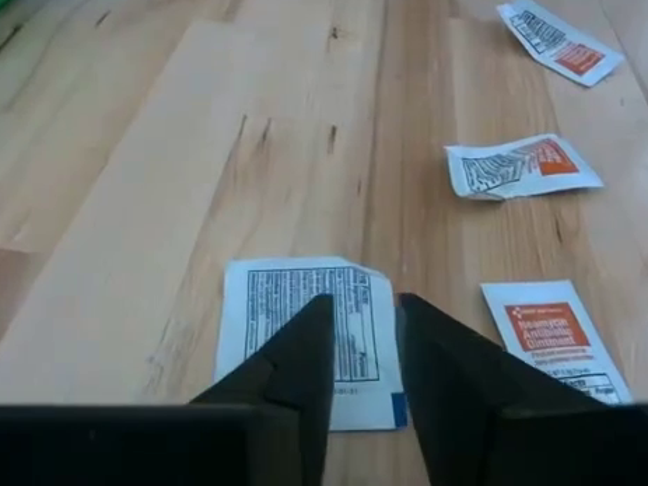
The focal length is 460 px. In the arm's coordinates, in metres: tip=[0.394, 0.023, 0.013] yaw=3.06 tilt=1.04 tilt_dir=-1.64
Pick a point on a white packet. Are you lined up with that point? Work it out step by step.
White packet: at (356, 325)
Spot straight below the gripper: (363, 357)
Gap right in the image ≈ -0.002 m
Gap up in the image ≈ 0.010 m
Image right, in the arm's axes = (cos(yaw), sin(yaw)) = (cos(3.06), sin(3.06)) = (-0.997, 0.082)
Image up, in the arm's axes = (-sin(yaw), cos(yaw)) = (-0.082, -0.997)
Move = gap right × image right + gap up × image up = -0.002 × (-0.997, 0.082) + 0.010 × (-0.082, -0.997) = (0.001, -0.010) m
Goal = tip + move = (0.394, 0.023) + (0.001, -0.010) = (0.395, 0.013) m
Distance to move = √(0.001² + (-0.010)²) = 0.010 m
Lined up (within 0.02 m)? 0.010 < 0.02, so yes
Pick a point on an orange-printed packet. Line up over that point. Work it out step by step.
Orange-printed packet: at (543, 334)
Spot straight below the gripper: (363, 357)
Gap right in the image ≈ 0.053 m
Gap up in the image ≈ 0.008 m
Image right, in the arm's axes = (cos(yaw), sin(yaw)) = (cos(3.06), sin(3.06)) = (-0.997, 0.082)
Image up, in the arm's axes = (-sin(yaw), cos(yaw)) = (-0.082, -0.997)
Move = gap right × image right + gap up × image up = 0.053 × (-0.997, 0.082) + 0.008 × (-0.082, -0.997) = (-0.053, -0.004) m
Goal = tip + move = (0.394, 0.023) + (-0.053, -0.004) = (0.341, 0.019) m
Distance to move = √((-0.053)² + (-0.004)²) = 0.053 m
Already lined up (within 0.02 m)? 0.053 ≥ 0.02, so no
